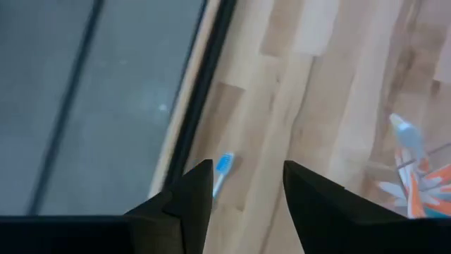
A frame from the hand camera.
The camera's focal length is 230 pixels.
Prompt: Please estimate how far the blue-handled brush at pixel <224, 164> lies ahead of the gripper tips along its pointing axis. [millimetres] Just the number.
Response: 180

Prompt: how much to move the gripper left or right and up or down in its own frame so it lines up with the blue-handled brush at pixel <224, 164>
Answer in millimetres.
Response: left: 15 and down: 97

